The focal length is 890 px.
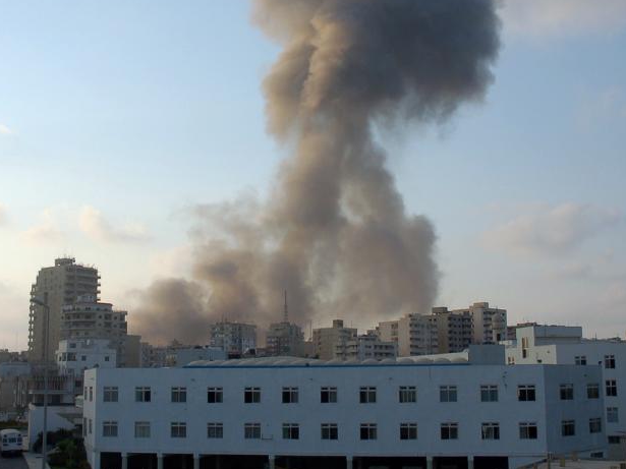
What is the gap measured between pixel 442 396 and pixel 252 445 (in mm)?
10906

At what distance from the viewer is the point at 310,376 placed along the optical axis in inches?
1959

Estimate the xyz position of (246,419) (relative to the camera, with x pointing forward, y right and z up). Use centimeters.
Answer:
(5013, -375, -1047)

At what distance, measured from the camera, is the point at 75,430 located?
7046 cm

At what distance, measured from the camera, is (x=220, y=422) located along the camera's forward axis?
1982 inches

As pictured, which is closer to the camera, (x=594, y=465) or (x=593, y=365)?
(x=594, y=465)

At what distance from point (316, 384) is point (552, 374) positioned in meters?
13.0

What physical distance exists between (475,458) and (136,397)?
19654 mm

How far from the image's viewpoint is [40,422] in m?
68.0

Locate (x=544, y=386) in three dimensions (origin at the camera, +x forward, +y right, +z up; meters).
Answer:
(48.14, 12.41, -8.16)

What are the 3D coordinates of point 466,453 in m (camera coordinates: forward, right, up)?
(47.96, 8.23, -11.74)

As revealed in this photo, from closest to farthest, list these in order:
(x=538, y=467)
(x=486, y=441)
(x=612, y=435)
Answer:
1. (x=538, y=467)
2. (x=486, y=441)
3. (x=612, y=435)

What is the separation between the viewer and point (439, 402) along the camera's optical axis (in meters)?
48.6

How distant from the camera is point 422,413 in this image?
4861cm

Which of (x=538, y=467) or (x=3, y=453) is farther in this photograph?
(x=3, y=453)

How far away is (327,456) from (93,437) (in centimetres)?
1412

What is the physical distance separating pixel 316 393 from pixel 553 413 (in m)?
12.9

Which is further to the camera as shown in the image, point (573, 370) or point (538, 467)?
point (573, 370)

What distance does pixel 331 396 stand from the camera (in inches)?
1947

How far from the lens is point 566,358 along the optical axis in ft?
211

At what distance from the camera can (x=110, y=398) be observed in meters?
52.2

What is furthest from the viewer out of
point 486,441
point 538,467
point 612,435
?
point 612,435

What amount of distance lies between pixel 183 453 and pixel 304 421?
7349 millimetres
